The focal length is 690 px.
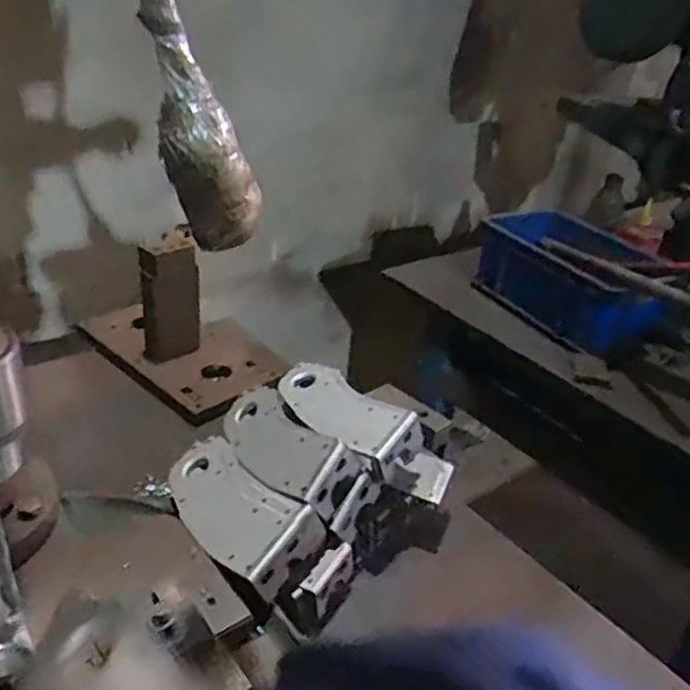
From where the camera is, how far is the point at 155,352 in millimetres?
931

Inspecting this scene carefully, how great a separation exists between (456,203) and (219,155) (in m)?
1.514

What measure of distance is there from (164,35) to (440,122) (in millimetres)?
1451

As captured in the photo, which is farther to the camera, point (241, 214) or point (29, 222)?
point (29, 222)

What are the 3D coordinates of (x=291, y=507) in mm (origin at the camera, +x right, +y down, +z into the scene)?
(-46, 139, 589)

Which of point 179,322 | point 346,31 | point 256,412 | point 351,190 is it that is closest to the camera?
point 256,412

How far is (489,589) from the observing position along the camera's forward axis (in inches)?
26.24

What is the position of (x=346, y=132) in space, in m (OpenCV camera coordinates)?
(0.003, -0.487, 1.570)

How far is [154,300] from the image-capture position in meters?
0.894

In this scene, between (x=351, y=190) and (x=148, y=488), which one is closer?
(x=148, y=488)

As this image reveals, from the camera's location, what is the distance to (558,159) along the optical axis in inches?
78.46

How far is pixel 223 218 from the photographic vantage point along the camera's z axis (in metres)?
0.381

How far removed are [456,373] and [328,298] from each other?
480 millimetres

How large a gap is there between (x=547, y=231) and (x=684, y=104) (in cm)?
38.2

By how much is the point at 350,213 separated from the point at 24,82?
78.3 cm

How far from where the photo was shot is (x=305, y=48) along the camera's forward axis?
147.8cm

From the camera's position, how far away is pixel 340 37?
4.815 feet

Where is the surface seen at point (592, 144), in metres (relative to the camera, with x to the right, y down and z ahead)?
(0.659, -0.535, 1.828)

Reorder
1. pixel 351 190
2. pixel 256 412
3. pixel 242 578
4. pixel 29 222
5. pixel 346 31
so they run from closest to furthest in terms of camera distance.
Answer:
pixel 242 578 < pixel 256 412 < pixel 29 222 < pixel 346 31 < pixel 351 190

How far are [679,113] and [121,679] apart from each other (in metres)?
1.376

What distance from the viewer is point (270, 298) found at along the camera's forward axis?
5.141ft

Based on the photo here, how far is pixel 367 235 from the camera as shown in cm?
170.1

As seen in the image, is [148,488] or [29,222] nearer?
[148,488]
